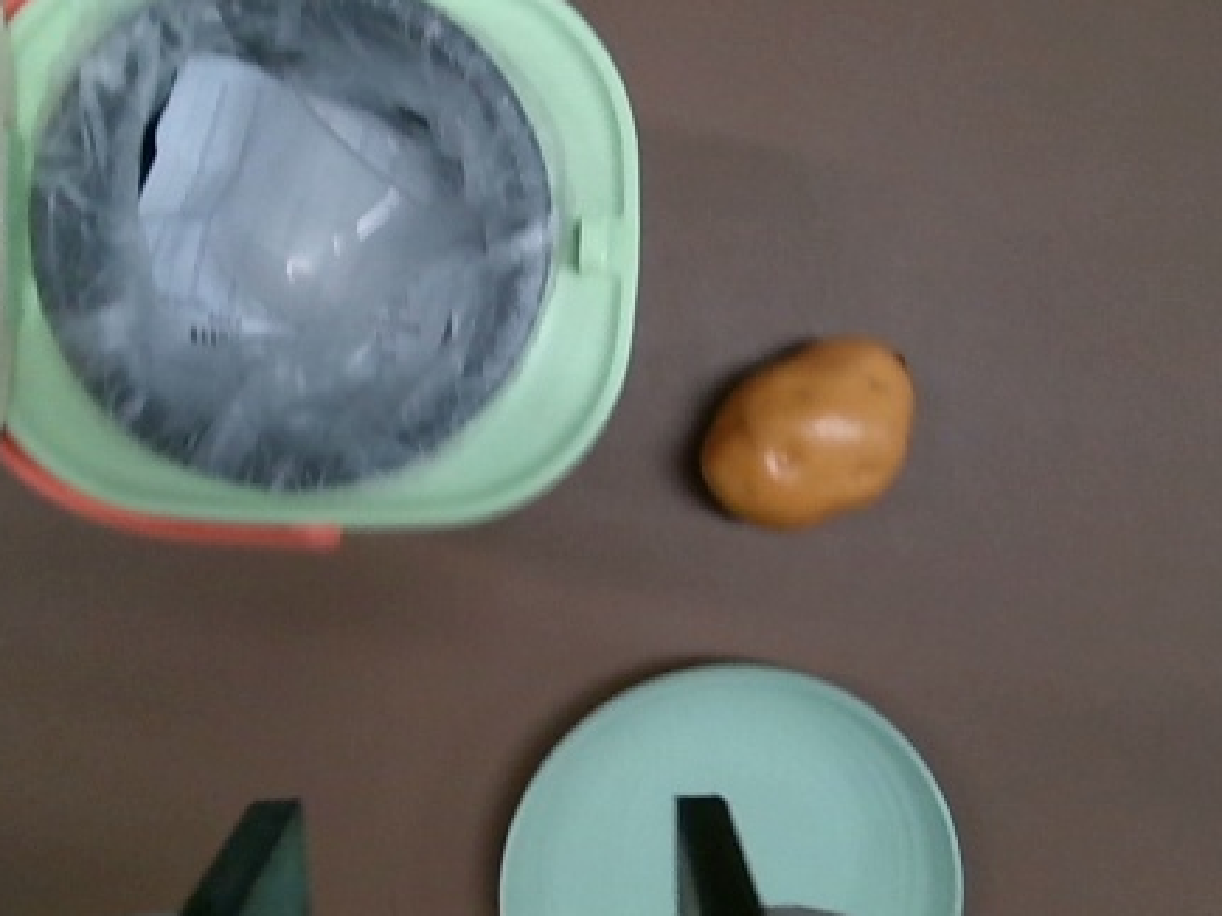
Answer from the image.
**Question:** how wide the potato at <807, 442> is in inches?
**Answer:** approximately 3.5in

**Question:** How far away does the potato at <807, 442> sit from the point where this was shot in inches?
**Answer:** approximately 16.6in

